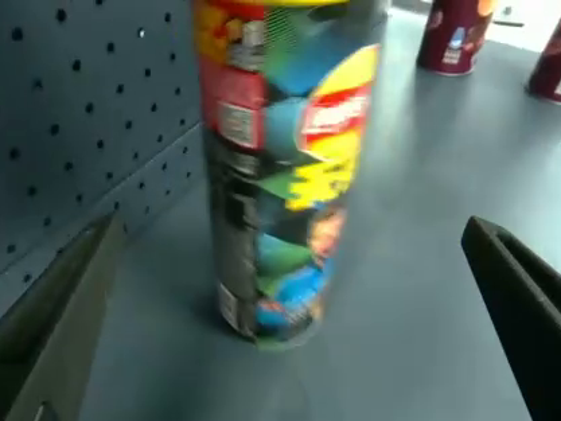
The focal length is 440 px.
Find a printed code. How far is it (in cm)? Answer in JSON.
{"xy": [234, 116], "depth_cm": 16.7}
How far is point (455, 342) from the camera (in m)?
0.274
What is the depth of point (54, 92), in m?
0.233
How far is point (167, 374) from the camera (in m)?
0.263
